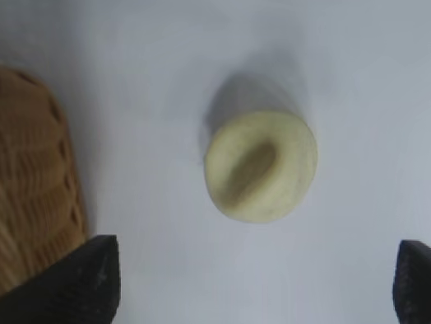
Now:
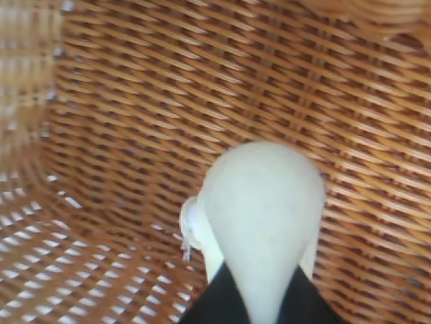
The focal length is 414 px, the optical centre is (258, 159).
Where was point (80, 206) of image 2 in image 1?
out of view
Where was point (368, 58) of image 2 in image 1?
out of view
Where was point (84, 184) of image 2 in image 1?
out of view
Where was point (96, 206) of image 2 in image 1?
out of view
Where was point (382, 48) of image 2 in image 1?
out of view
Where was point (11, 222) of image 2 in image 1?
out of view
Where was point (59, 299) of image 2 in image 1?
out of view
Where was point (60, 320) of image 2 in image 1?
out of view
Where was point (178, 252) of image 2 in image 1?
out of view
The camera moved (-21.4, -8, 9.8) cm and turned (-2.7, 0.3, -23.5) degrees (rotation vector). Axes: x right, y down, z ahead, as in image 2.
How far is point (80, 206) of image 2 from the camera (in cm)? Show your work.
Same point in image 1: out of view, so can't triangulate
Depth by eye ≈ 20.4 cm
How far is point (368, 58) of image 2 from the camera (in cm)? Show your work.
Same point in image 1: out of view, so can't triangulate
Depth by eye ≈ 15.4 cm
